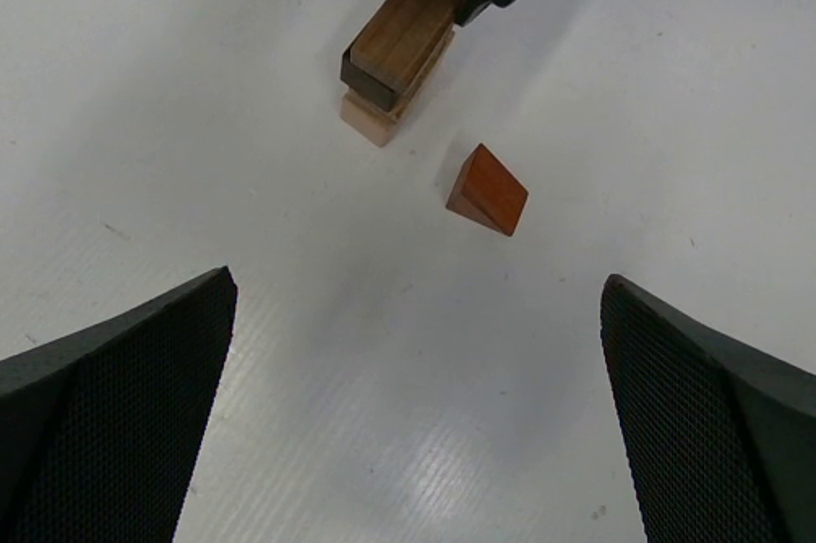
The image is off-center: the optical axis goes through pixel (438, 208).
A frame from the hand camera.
Relative to the gripper's fingertips, what are the x, y and z of the reddish-brown wedge? Camera axes x right, y down, z forward; units mm. -> (31, -28, 185)
